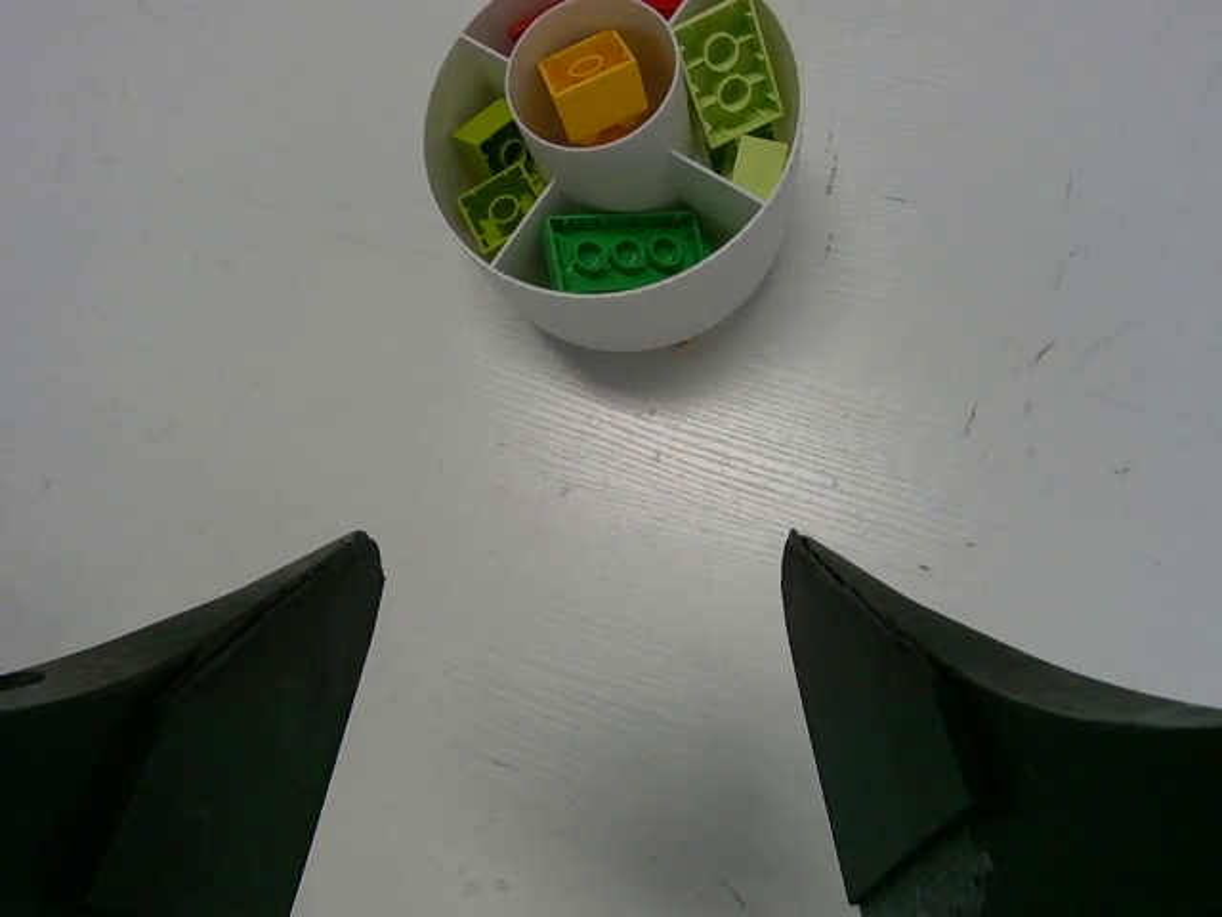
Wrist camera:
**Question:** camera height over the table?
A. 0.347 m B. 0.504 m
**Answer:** A

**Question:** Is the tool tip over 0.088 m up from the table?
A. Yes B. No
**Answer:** A

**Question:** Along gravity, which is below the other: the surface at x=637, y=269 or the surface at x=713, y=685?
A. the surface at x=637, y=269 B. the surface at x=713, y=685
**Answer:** B

